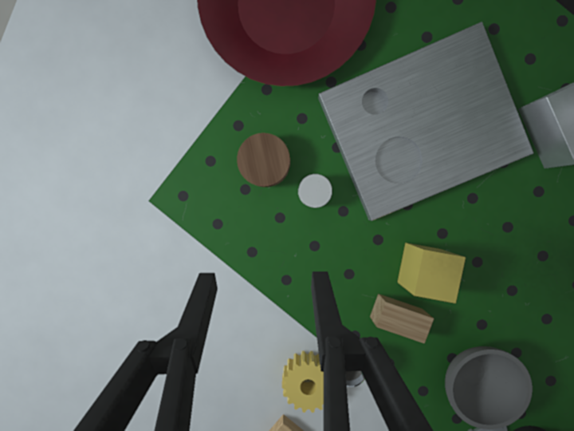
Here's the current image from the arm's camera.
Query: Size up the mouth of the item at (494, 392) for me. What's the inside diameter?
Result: roughly 0.07 m
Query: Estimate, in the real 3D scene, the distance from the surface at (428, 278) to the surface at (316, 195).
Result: roughly 0.13 m
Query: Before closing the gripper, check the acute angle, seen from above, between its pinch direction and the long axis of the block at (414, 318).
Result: roughly 19 degrees
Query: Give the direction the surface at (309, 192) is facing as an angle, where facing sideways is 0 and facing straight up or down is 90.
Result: roughly 90 degrees
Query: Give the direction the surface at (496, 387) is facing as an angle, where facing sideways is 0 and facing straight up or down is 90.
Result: roughly 47 degrees
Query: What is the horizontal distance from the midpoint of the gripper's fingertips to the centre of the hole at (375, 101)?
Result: roughly 0.17 m
